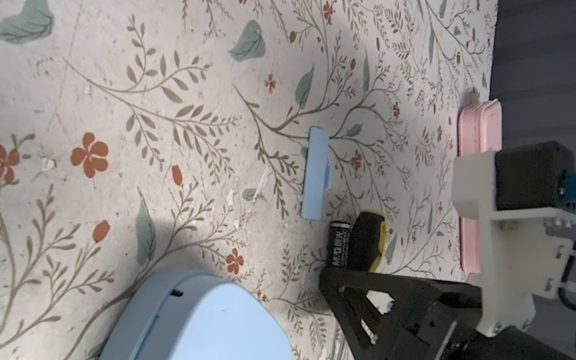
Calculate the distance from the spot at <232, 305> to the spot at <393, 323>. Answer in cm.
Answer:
11.2 cm
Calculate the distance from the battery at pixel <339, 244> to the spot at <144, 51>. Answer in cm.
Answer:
18.9 cm
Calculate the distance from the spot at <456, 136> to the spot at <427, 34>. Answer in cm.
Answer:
14.2 cm
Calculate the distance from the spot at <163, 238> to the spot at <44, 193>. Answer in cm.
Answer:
6.1 cm
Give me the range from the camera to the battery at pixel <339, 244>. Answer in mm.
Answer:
313 mm
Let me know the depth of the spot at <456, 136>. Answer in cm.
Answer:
58.4 cm
